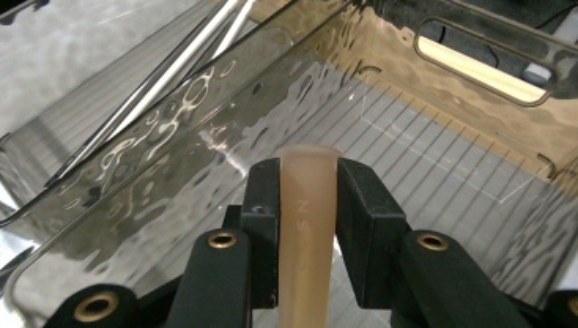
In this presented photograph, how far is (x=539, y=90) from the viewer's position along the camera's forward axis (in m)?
0.200

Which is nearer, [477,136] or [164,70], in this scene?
[477,136]

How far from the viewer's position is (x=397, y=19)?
231 mm

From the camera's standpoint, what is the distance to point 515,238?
0.197 m

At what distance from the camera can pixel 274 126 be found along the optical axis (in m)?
0.224

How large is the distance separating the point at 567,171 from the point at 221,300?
22.4 cm

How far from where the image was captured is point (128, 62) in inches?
11.69

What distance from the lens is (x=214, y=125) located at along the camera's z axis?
0.175 m

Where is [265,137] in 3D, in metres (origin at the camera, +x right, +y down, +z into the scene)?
(-0.016, -0.017, 0.223)

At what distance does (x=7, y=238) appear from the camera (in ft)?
0.726

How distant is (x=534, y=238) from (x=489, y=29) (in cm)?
11.5

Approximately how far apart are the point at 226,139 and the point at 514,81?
0.579 feet

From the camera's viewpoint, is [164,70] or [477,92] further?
[164,70]

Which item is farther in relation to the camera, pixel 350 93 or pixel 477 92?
pixel 350 93

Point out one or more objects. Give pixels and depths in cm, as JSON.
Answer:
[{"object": "tan stick", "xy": [306, 232], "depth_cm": 8.4}]

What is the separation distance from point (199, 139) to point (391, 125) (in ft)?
0.460

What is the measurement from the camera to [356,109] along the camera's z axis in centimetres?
25.5

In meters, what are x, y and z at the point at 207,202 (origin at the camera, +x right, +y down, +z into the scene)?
(-0.052, 0.024, 0.214)
